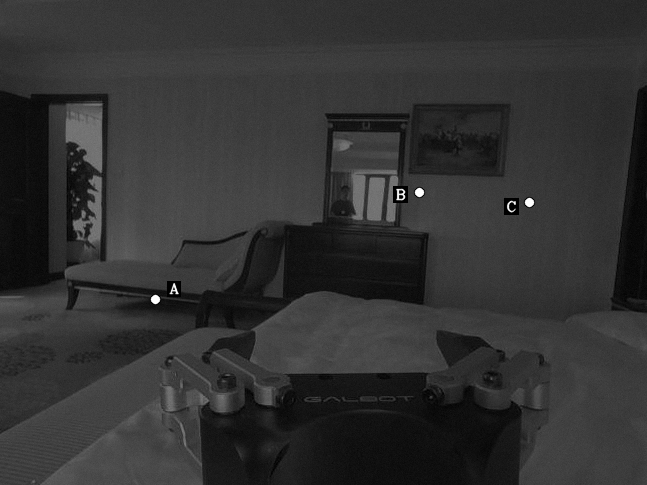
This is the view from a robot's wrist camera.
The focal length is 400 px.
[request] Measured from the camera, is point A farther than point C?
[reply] yes
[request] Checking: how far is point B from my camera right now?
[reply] approximately 11.5 feet
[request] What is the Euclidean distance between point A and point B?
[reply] approximately 8.9 feet
